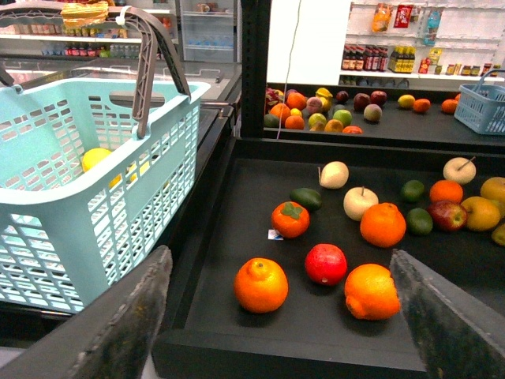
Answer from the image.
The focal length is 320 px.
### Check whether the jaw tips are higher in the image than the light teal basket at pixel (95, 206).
no

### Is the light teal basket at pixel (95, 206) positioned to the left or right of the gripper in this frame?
left

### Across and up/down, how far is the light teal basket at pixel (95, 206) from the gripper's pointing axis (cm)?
left 15.0 cm / down 8.2 cm

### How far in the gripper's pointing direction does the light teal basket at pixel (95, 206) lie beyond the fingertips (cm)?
16.1 cm

